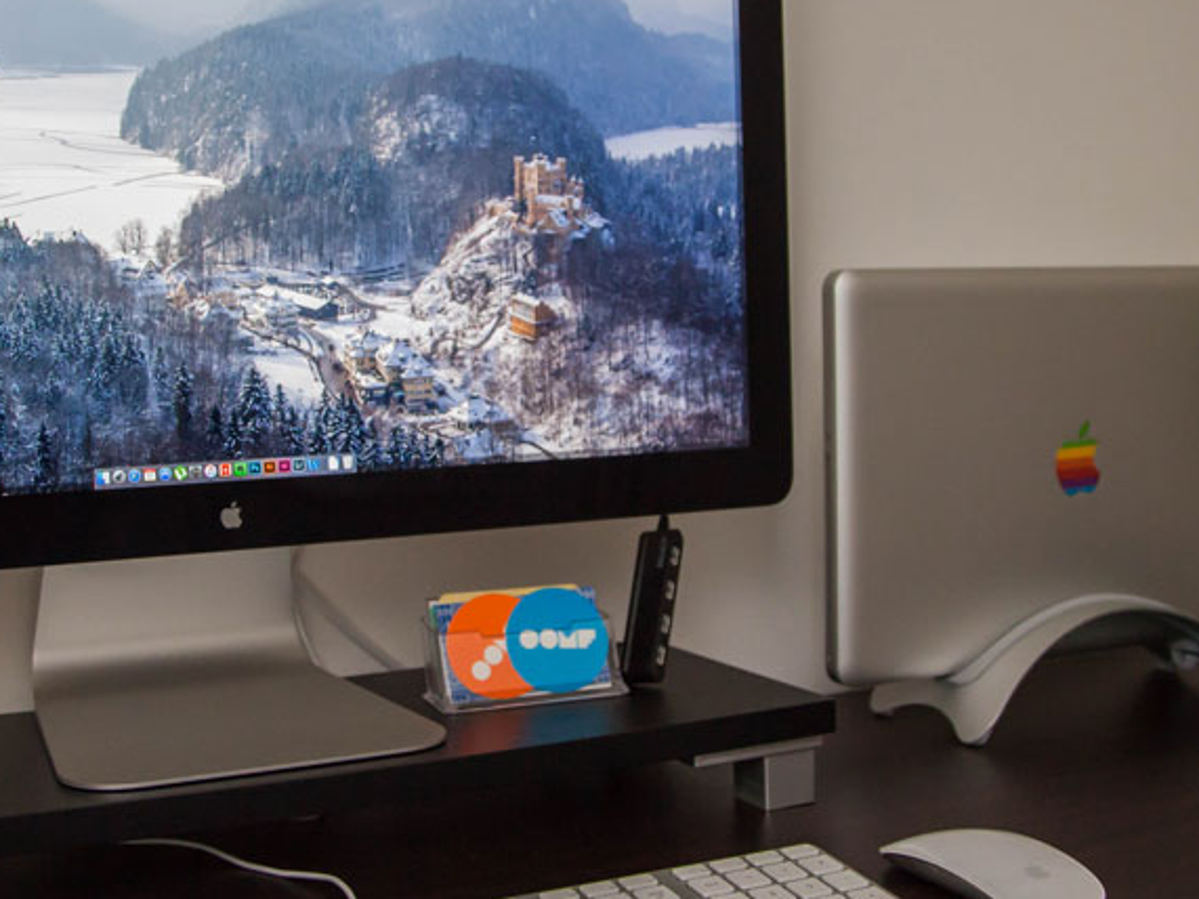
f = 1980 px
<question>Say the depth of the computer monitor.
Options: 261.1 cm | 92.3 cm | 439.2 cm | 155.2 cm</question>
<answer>92.3 cm</answer>
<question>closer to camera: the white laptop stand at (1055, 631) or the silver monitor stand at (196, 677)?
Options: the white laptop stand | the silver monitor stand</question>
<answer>the silver monitor stand</answer>
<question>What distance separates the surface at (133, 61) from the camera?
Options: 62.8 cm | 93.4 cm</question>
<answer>93.4 cm</answer>
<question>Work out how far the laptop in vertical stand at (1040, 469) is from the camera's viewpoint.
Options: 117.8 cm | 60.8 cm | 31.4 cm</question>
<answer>117.8 cm</answer>
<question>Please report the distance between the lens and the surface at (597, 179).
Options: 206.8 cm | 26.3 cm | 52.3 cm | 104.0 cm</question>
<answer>104.0 cm</answer>
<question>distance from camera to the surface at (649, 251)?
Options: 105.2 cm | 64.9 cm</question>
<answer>105.2 cm</answer>
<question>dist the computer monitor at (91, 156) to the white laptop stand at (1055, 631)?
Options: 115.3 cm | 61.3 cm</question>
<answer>61.3 cm</answer>
